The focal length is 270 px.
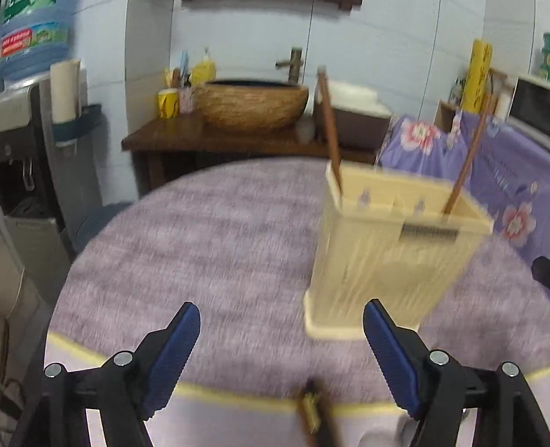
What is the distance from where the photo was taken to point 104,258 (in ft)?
1.023

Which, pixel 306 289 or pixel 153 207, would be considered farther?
pixel 153 207

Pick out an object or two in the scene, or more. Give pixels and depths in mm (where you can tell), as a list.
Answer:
- woven basin (255, 103): 707 mm
- cream perforated utensil holder (391, 264): 192 mm
- water dispenser (26, 149)
- yellow band (236, 399)

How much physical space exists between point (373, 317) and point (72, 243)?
0.932 meters

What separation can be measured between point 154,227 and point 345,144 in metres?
0.582

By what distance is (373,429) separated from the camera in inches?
6.82

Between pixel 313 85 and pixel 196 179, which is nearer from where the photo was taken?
pixel 196 179

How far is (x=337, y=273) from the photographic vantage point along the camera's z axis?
0.202 metres

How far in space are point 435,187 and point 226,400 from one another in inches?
10.75

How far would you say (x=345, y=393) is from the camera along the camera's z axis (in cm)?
20.5

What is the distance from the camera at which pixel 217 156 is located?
107.5cm

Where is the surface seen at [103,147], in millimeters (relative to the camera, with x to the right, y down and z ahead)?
(-600, -271, 782)

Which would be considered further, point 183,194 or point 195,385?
point 183,194

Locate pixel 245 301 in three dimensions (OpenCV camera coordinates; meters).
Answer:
(-0.033, 0.085, 0.286)

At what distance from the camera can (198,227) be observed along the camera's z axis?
0.386 metres

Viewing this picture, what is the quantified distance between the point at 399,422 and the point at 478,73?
126.5 cm

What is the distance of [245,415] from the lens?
184 millimetres

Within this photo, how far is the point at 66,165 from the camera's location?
2.088 feet
